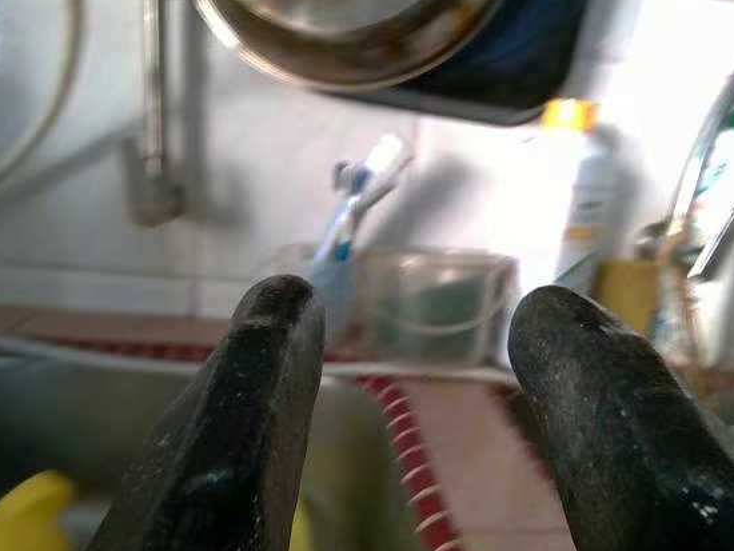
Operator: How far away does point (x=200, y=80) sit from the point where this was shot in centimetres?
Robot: 45.5 centimeters
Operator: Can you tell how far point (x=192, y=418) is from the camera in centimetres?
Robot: 6.2 centimeters
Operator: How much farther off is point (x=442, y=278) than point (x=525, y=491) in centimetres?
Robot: 9.9 centimeters
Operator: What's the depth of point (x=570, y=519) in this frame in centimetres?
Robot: 7.9 centimeters
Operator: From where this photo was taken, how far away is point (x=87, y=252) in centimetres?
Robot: 48.4 centimeters
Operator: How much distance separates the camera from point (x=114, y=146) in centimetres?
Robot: 46.0 centimeters
